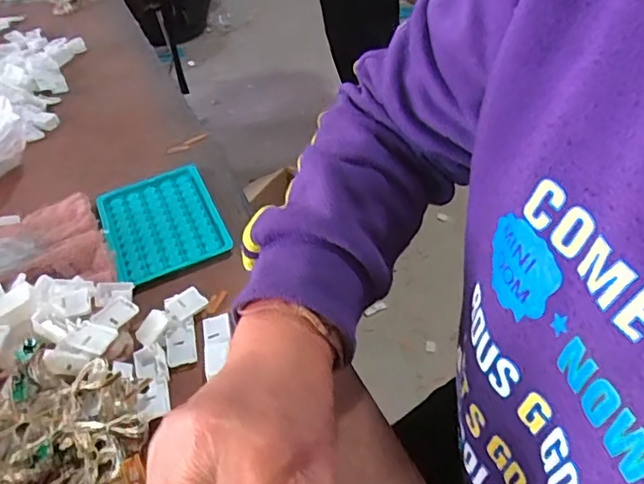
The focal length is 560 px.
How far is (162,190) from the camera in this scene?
522 mm

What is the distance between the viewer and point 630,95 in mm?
195

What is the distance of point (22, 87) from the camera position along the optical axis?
0.66m

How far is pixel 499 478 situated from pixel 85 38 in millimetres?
780

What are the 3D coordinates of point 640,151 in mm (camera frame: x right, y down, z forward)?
(109, -31, 191)

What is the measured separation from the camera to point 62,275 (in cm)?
43.7

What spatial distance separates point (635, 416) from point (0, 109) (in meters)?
0.57

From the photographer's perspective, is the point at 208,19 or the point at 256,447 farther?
the point at 208,19

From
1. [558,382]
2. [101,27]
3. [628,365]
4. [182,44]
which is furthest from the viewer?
[182,44]

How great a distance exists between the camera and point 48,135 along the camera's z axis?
0.63 metres

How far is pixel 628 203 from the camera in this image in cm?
19.5

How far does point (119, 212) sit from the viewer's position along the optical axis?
1.658 feet

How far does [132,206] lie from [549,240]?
389mm

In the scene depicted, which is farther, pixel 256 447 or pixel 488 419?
pixel 488 419

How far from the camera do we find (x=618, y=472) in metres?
0.21

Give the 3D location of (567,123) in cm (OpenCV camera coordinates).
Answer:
(9.4, -4.5, 21.4)

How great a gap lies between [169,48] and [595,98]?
92.14 inches

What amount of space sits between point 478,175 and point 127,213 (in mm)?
337

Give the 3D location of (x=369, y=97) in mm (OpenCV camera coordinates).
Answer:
(30, -92, 356)

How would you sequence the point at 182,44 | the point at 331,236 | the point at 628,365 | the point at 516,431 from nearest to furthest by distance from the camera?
1. the point at 628,365
2. the point at 516,431
3. the point at 331,236
4. the point at 182,44

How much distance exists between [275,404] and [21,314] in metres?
0.23

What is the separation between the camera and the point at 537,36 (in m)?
0.23
